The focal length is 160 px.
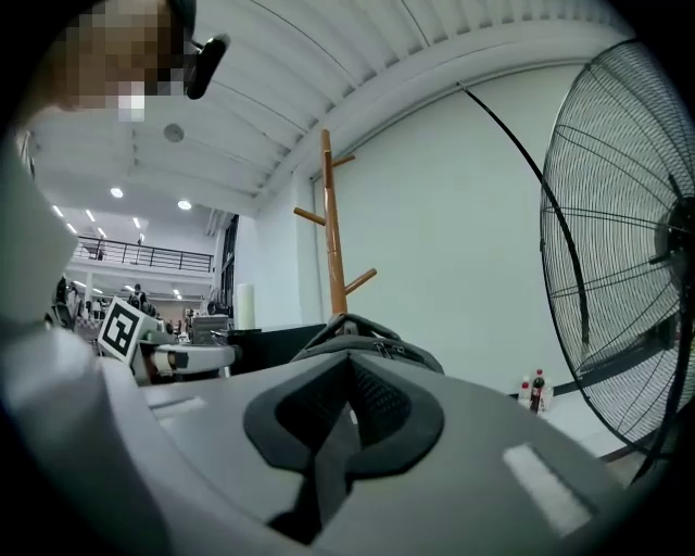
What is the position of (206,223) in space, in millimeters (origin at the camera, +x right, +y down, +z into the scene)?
(-5274, -1845, 4779)

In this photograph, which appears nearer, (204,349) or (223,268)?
(204,349)

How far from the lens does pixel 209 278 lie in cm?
480.3

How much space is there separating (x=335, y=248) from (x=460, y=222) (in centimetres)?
82.4

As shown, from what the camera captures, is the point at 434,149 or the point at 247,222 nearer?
the point at 434,149

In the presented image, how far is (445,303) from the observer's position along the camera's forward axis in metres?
0.823

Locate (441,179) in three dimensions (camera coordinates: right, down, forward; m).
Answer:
(0.579, -0.593, 0.879)

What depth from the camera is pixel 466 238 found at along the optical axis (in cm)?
78.0

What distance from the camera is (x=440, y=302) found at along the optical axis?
842 mm

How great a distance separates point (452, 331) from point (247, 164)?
2.607 metres

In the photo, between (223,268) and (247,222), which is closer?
(247,222)

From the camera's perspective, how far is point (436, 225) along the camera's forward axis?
89.4 cm

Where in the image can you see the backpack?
[369,340]

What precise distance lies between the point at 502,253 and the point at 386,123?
1387mm

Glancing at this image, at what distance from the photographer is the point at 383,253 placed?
109.9cm

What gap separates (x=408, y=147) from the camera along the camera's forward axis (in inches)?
40.53

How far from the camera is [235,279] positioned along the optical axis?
2.686 metres

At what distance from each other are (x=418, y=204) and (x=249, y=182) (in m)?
2.215
